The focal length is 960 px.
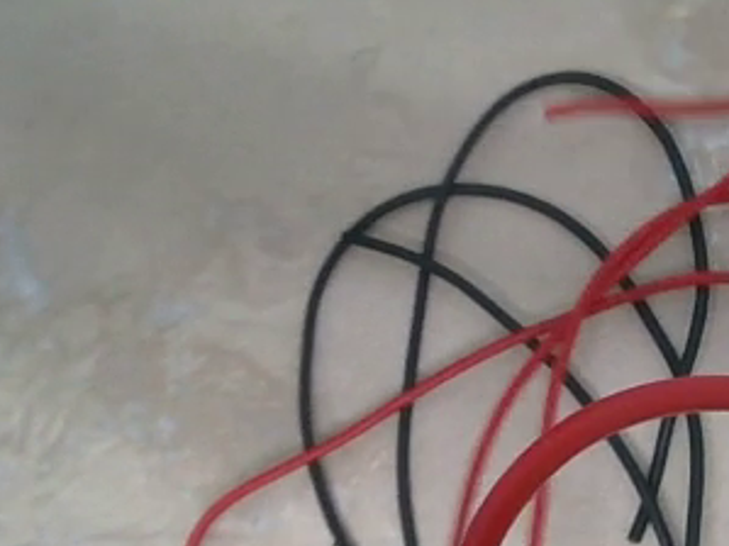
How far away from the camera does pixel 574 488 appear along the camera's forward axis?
232 mm

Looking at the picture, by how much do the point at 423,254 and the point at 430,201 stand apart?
1.6 centimetres

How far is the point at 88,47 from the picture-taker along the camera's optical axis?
12.11 inches

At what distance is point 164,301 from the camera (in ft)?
0.923

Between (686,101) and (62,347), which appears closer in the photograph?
(686,101)

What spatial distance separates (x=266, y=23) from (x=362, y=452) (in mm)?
128

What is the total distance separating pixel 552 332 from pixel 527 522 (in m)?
0.048

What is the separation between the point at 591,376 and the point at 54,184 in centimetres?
17.2

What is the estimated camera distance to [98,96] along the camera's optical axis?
303 millimetres

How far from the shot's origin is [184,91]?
29.3 centimetres

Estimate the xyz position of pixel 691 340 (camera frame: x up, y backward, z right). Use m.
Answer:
(-0.016, -0.224, 0.078)

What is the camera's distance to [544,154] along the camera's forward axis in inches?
9.88

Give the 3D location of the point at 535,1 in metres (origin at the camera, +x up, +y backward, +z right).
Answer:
(0.074, -0.260, 0.047)

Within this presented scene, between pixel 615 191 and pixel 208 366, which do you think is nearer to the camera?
pixel 615 191

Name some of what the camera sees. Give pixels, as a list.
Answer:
- red cable (661, 403)

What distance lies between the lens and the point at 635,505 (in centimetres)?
22.6

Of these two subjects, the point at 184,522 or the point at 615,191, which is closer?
the point at 615,191

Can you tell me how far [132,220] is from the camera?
0.290 meters
